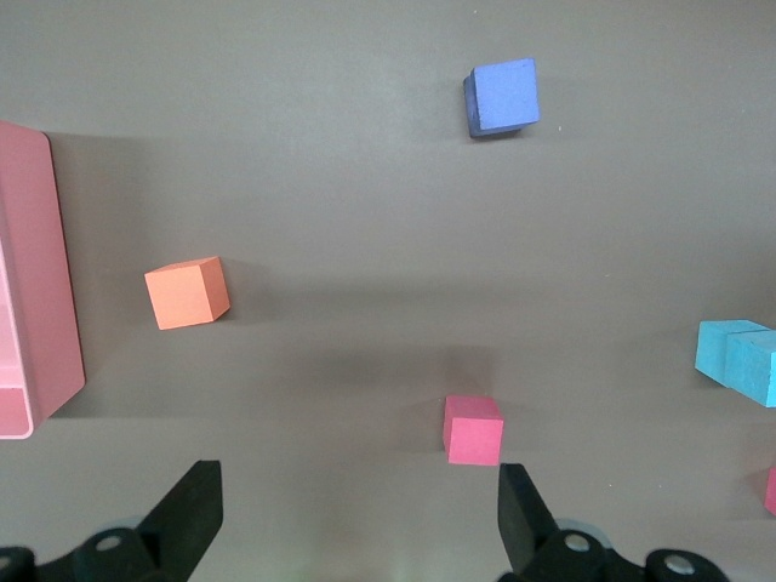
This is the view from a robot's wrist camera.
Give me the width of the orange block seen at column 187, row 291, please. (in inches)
3.1 in
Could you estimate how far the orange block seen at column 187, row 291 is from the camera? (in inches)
19.3 in
